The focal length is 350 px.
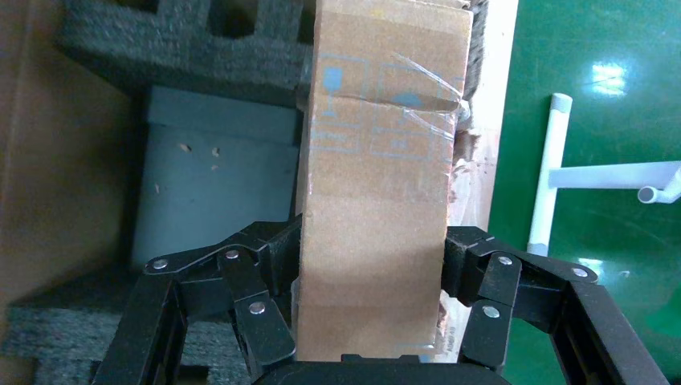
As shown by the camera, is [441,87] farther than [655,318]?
No

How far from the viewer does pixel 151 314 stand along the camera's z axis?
0.085m

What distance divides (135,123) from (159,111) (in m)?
0.038

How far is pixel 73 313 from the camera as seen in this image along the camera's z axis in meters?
0.299

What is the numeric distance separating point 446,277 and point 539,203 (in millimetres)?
356

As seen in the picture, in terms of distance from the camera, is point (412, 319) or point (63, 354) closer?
point (412, 319)

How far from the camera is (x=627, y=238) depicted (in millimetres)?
459

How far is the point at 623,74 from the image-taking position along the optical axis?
1.410ft

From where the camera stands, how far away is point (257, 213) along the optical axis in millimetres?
420

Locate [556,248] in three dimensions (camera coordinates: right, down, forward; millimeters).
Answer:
(272, 66, 443)

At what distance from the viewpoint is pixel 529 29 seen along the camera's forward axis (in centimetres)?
40.3

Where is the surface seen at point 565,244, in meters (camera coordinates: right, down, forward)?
(0.285, 0.061, 0.445)

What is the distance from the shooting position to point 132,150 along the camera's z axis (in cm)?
39.2

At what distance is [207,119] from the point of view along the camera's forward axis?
38.4 centimetres

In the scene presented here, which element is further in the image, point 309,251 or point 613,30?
point 613,30

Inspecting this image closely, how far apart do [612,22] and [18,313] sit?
27.01 inches

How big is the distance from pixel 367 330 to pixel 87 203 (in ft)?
1.175

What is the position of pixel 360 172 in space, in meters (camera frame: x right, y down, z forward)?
(0.006, -0.008, 0.120)

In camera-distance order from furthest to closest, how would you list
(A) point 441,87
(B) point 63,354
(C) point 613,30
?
(C) point 613,30, (B) point 63,354, (A) point 441,87

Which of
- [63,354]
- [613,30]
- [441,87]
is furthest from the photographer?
[613,30]

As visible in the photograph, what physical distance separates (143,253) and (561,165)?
0.513m

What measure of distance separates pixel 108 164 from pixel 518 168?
18.38 inches

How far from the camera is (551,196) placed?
0.424 meters
